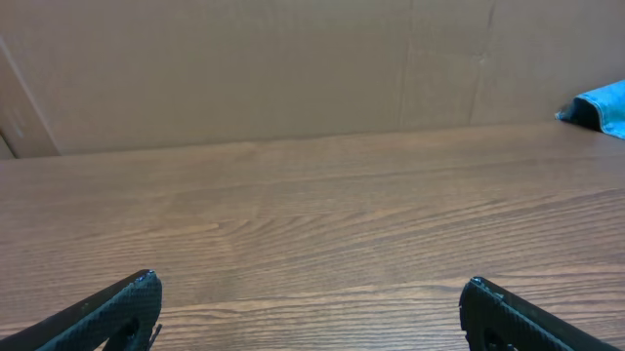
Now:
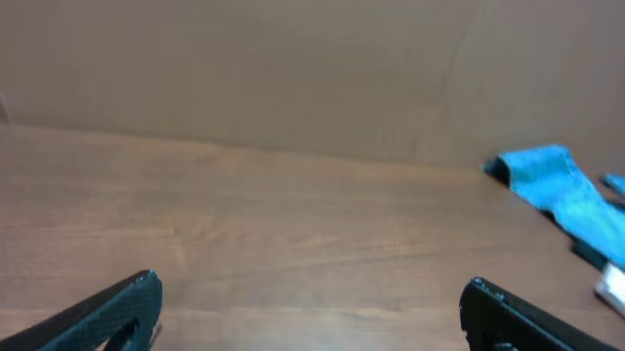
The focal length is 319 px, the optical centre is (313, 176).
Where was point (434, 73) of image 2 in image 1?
[476, 14]
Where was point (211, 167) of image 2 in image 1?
[250, 162]
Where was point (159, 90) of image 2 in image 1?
[188, 94]
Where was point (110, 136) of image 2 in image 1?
[150, 152]
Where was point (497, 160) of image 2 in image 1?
[576, 102]
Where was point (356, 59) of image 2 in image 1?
[385, 17]
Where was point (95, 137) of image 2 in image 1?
[135, 155]
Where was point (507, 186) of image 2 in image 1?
[596, 129]
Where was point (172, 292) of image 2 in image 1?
[219, 284]
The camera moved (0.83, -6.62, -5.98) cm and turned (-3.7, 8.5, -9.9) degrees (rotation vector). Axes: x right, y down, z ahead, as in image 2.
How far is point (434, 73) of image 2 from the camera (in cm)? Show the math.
Match in image 1: (476, 14)
Lens distortion: small
Corrected for the turn = (476, 14) rotated by (3.7, -8.5, 9.9) degrees = (450, 25)
Disparity in y = 25 - 73 = -48 px
Pixels from centre = 25 - 176 = -151 px
Depth = (focal length * move down - pixels from centre * move ahead) / disparity = (319 * (-6.62) - (-151) * (-5.98)) / (-48) = (-2111.78 - 902.98) / (-48) = -3014.76 / (-48) = 62.8 cm
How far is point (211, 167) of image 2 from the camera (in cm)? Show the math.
Match in image 1: (250, 162)
Lens distortion: small
Corrected for the turn = (250, 162) rotated by (3.7, -8.5, 9.9) degrees = (204, 125)
Disparity in y = 125 - 167 = -42 px
Pixels from centre = 125 - 176 = -51 px
Depth = (focal length * move down - pixels from centre * move ahead) / disparity = (319 * (-6.62) - (-51) * (-5.98)) / (-42) = (-2111.78 - 304.98) / (-42) = -2416.76 / (-42) = 57.5 cm
